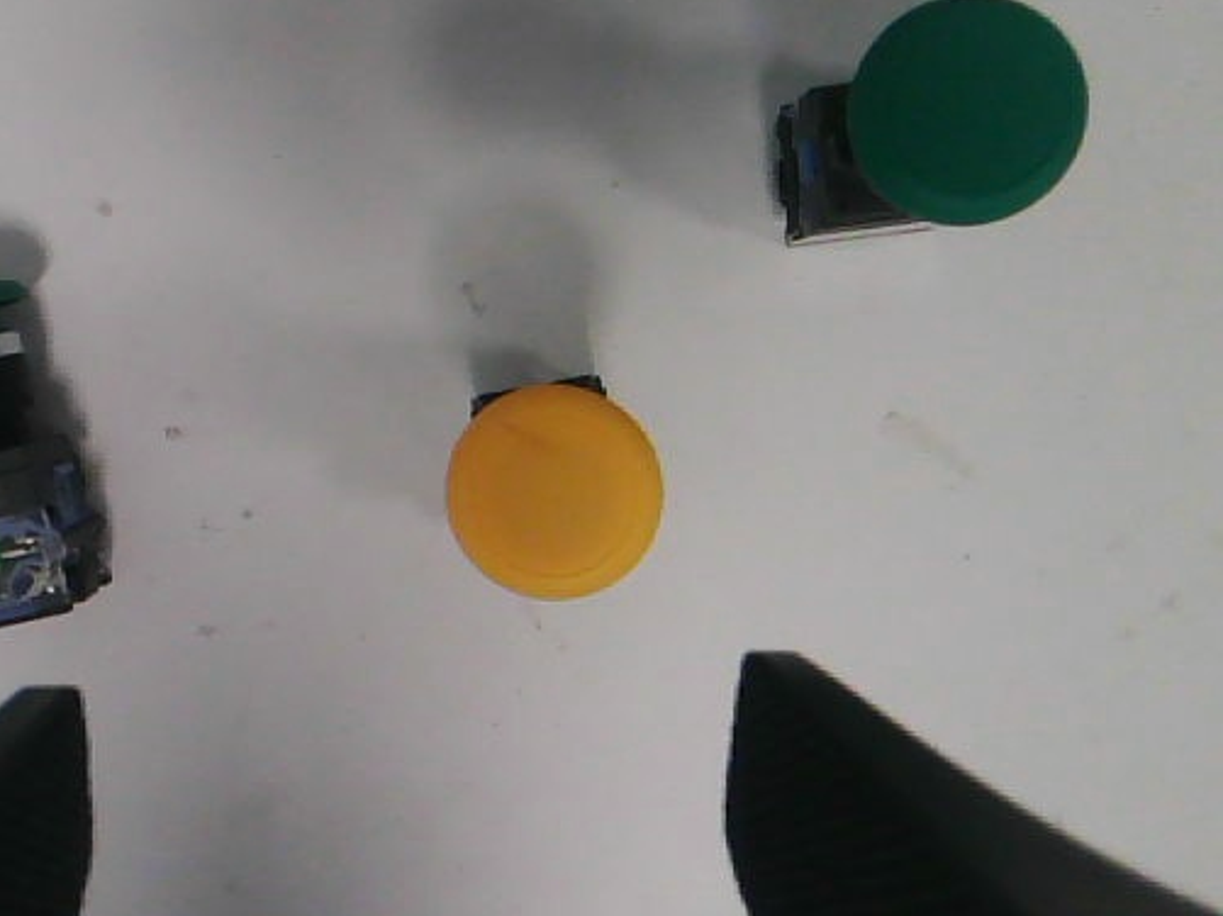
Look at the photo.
### If the robot kept only the right half of the image, would the green-capped button at pixel (970, 88) still be visible?
yes

### Would pushing the yellow button at pixel (554, 471) to the left, as seen from the camera, move it toward the green-capped button at pixel (970, 88)?
no

